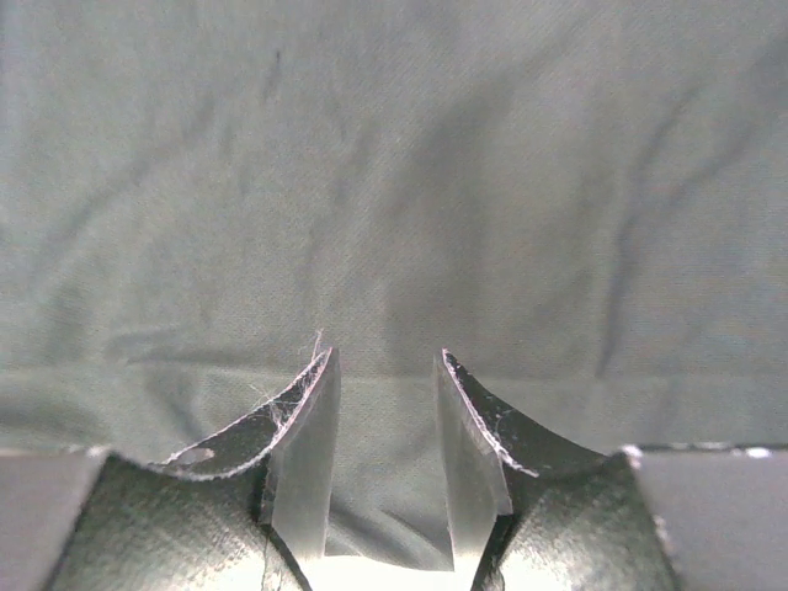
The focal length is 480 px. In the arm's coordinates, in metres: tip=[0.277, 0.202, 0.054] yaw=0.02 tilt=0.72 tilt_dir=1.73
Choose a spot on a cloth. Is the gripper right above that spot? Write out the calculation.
Cloth: at (532, 187)
Going straight down, the gripper lands at: (399, 332)
Offset right in the picture ≈ 0.049 m
Offset up in the picture ≈ 0.055 m
Picture right, in the arm's axes = (cos(yaw), sin(yaw)) = (cos(0.02), sin(0.02)) = (1.000, 0.020)
Picture up, in the arm's axes = (-sin(yaw), cos(yaw)) = (-0.020, 1.000)
Move = offset right × picture right + offset up × picture up = 0.049 × (1.000, 0.020) + 0.055 × (-0.020, 1.000) = (0.048, 0.056) m
Goal = tip + move = (0.277, 0.202) + (0.048, 0.056) = (0.325, 0.258) m
Distance to move = √(0.048² + 0.056²) = 0.074 m
Lined up (within 0.02 m)? 0.074 ≥ 0.02, so no
